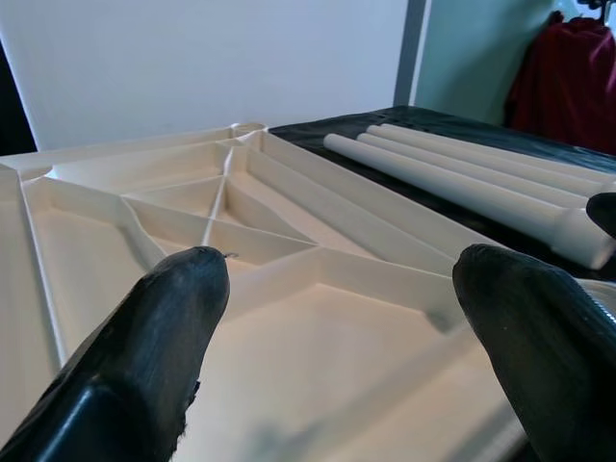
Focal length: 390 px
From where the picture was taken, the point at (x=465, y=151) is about 51.5 cm away.
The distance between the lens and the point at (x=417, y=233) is 34.4 cm.
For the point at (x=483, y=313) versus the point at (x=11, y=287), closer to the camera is the point at (x=483, y=313).
